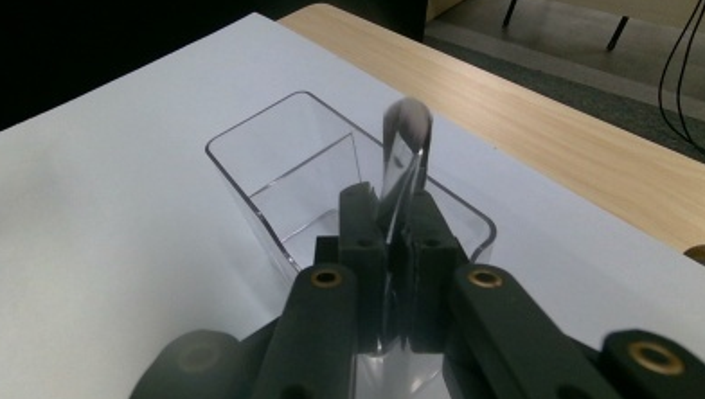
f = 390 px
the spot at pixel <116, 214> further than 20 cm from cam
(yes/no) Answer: Yes
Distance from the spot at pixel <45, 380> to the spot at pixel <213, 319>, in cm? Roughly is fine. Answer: Roughly 10 cm
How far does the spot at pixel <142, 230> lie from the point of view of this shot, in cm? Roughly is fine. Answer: Roughly 29 cm
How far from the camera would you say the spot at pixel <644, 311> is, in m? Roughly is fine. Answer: Roughly 0.20 m
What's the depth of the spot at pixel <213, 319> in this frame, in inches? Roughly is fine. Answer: Roughly 9 in
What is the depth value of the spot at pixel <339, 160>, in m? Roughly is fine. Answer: Roughly 0.19 m
